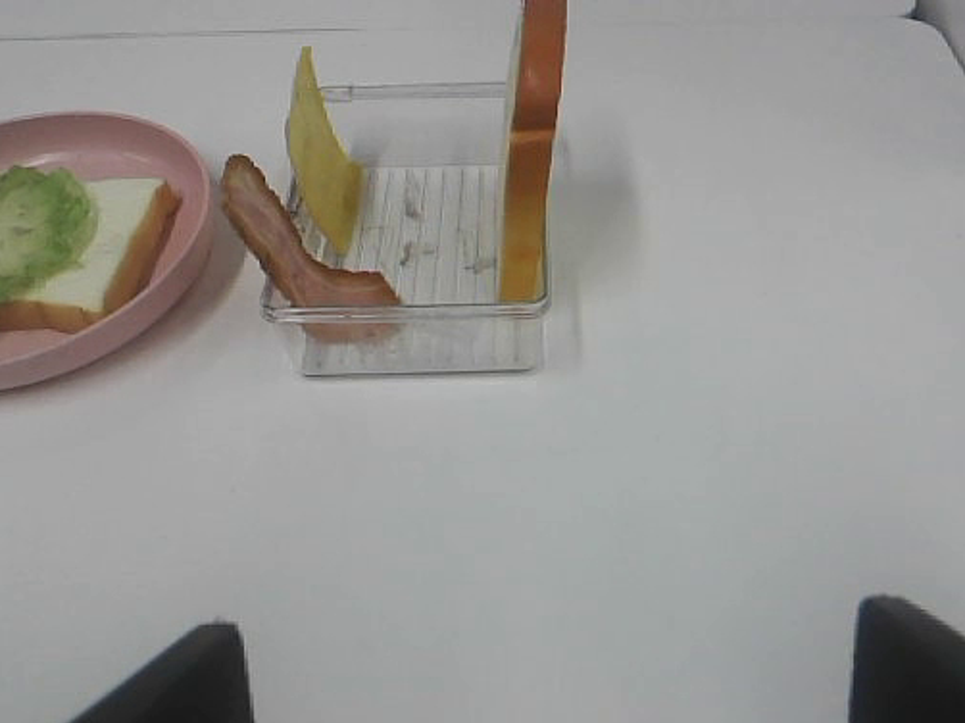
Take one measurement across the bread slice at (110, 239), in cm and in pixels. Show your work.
Actual span ≈ 11.2 cm
Edges: (19, 330), (165, 185)
Span in the image = sqrt((165 - 19)^2 + (330 - 185)^2) = 206 px
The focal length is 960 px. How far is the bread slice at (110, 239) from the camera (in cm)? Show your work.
Depth = focal length * actual span / span in the image = 960 * 11.2 / 206 = 52.2 cm
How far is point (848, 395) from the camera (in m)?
0.460
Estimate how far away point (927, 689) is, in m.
0.100
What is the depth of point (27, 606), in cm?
39.6
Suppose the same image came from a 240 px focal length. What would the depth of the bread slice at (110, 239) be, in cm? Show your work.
Depth = focal length * actual span / span in the image = 240 * 11.2 / 206 = 13.0 cm
